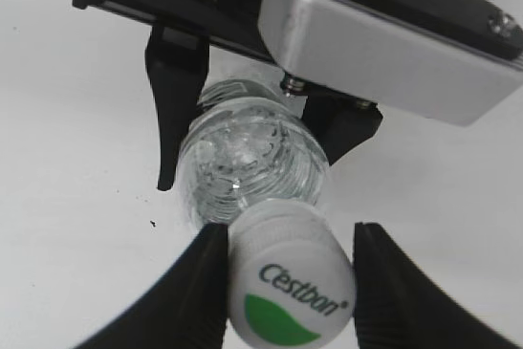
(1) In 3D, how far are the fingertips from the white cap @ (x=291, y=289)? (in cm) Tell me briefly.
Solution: About 1.8 centimeters straight-line.
